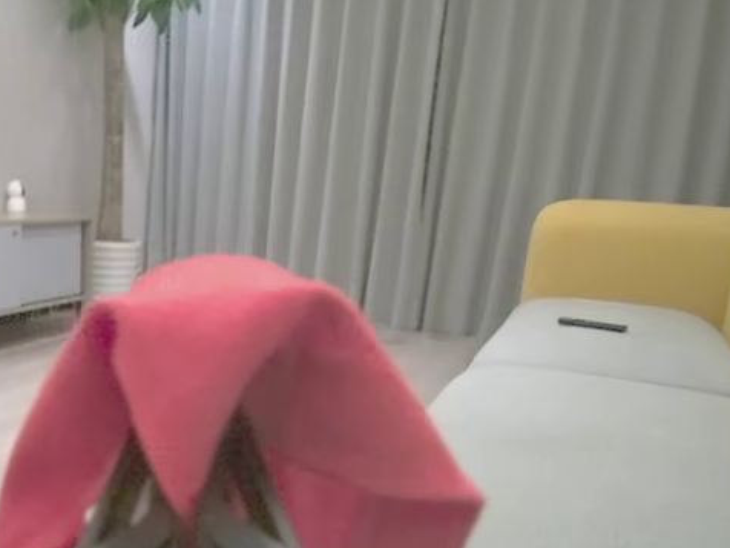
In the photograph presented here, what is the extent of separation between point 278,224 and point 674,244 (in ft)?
6.360

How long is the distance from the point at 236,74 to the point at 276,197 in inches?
26.35

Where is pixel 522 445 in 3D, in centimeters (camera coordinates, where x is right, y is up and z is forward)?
(19.9, -22.4, 103.3)

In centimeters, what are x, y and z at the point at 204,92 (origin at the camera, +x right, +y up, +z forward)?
(-85.4, 96.8, 409.4)

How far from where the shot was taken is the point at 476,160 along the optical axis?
3785 mm

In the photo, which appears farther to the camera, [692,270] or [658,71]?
[658,71]

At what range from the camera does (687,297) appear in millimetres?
2709

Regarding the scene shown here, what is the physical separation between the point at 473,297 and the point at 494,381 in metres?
2.445

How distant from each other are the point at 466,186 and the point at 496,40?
639 mm

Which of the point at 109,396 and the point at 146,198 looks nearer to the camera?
the point at 109,396

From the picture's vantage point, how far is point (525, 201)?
3.742 metres

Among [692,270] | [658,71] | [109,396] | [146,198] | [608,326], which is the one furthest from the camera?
[146,198]

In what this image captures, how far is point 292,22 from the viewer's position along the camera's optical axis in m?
3.946

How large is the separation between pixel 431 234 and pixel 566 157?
654mm

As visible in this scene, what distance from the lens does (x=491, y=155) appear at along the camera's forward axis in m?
3.765

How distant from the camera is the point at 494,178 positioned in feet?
12.361

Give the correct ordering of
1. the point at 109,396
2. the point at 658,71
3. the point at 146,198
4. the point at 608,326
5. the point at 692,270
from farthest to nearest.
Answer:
the point at 146,198 > the point at 658,71 > the point at 692,270 > the point at 608,326 > the point at 109,396

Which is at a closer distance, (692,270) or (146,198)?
(692,270)

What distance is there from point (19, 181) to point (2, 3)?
2.382 ft

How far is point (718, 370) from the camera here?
5.775ft

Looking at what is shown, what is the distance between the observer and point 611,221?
2.826 metres

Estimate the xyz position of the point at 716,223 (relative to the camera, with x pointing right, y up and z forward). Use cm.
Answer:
(106.7, 14.3, 269.7)

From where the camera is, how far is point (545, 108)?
369.5 centimetres
